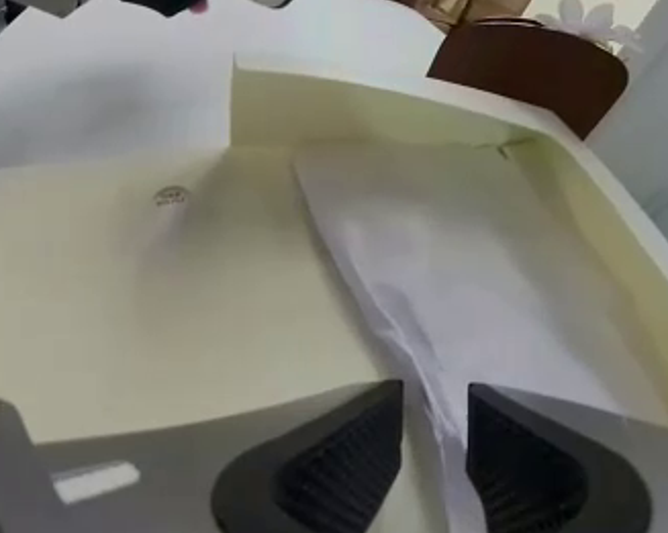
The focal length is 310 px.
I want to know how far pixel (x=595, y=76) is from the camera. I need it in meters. Roughly 0.156 meters
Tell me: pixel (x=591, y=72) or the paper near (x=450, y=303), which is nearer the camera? The paper near (x=450, y=303)
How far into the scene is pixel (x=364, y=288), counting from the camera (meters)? Roughly 0.130 meters
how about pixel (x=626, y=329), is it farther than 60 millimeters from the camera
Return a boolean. True
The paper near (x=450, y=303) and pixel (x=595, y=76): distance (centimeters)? Roughly 22.3 centimeters
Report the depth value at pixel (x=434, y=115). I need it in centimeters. Roughly 14.4 centimeters
